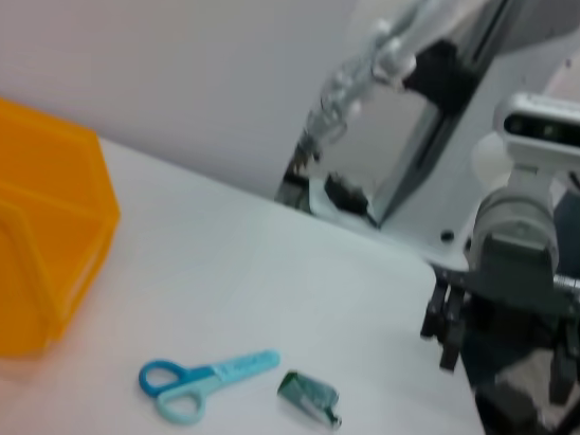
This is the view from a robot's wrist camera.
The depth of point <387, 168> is 2.42 metres.
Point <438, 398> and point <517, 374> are 1.75 metres apart.
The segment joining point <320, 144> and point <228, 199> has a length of 1.27 metres.
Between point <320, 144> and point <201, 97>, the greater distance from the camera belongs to point <320, 144>.
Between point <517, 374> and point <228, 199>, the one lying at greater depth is point <517, 374>.
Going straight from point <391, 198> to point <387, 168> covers 0.32 metres.
